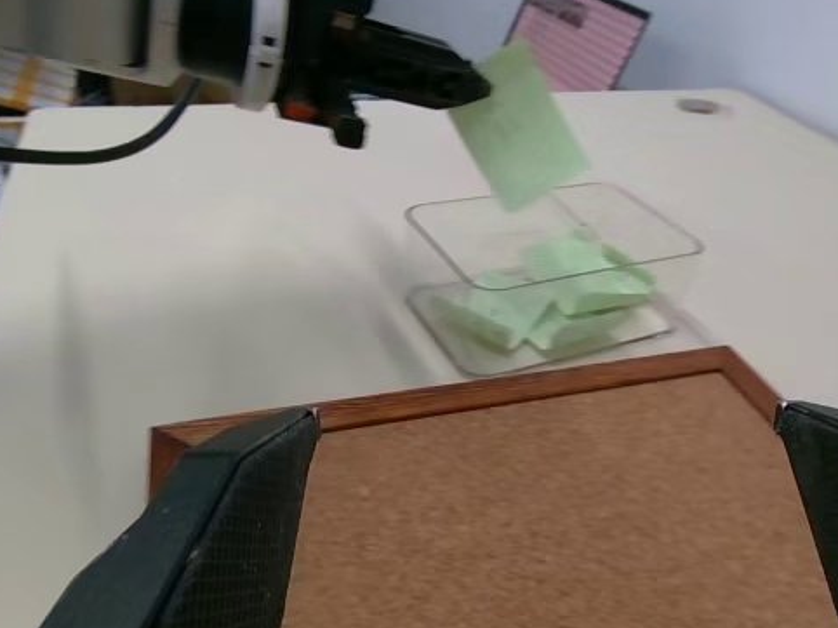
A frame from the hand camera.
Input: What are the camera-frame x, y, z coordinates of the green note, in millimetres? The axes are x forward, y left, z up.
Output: (342, -17, 118)
